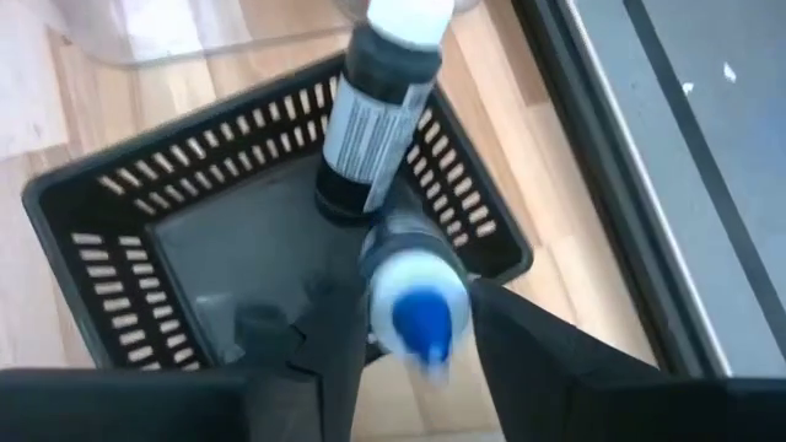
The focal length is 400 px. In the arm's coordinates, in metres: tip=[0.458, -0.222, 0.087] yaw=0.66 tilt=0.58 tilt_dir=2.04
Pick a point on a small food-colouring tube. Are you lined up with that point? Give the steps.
Small food-colouring tube: at (415, 301)
Going straight down, the gripper lands at: (428, 290)
Offset right in the image ≈ -0.007 m
Offset up in the image ≈ -0.003 m
Image right, in the arm's axes = (cos(yaw), sin(yaw)) = (cos(0.66), sin(0.66)) = (0.790, 0.613)
Image up, in the arm's axes = (-sin(yaw), cos(yaw)) = (-0.613, 0.790)
Move = offset right × image right + offset up × image up = -0.007 × (0.790, 0.613) + (-0.003) × (-0.613, 0.790) = (-0.004, -0.007) m
Target = tip + move = (0.458, -0.222) + (-0.004, -0.007) = (0.454, -0.229) m
Distance to move = √((-0.004)² + (-0.007)²) = 0.008 m
Lined up (within 0.02 m)? 0.008 < 0.02, so yes
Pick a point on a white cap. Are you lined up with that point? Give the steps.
White cap: at (412, 20)
Going straight down, the gripper lands at: (428, 290)
Offset right in the image ≈ -0.004 m
Offset up in the image ≈ 0.084 m
Image right, in the arm's axes = (cos(yaw), sin(yaw)) = (cos(0.66), sin(0.66)) = (0.790, 0.613)
Image up, in the arm's axes = (-sin(yaw), cos(yaw)) = (-0.613, 0.790)
Move = offset right × image right + offset up × image up = -0.004 × (0.790, 0.613) + 0.084 × (-0.613, 0.790) = (-0.055, 0.064) m
Target = tip + move = (0.458, -0.222) + (-0.055, 0.064) = (0.403, -0.158) m
Distance to move = √((-0.055)² + 0.064²) = 0.084 m
Lined up (within 0.02 m)? 0.084 ≥ 0.02, so no
